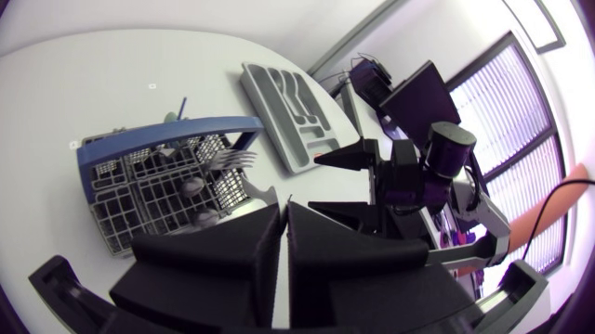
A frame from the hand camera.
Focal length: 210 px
Pixel (166, 160) is at a depth of 0.8 feet.
The distance from the camera to pixel (367, 76) is 4.1 feet.
Of pixel (466, 104) and pixel (257, 27), the one with the larger depth is pixel (466, 104).
From the lens, pixel (386, 146) is about 4.0 feet away.
Looking through the camera, pixel (426, 25) is about 4.8 feet away.
